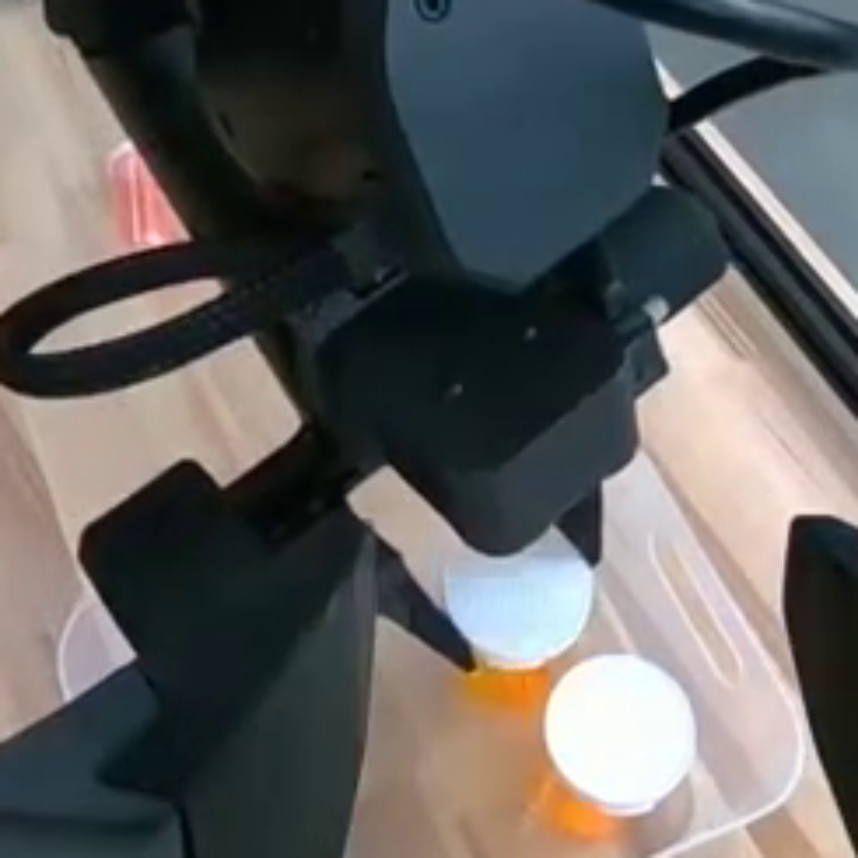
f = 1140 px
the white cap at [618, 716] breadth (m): 0.044
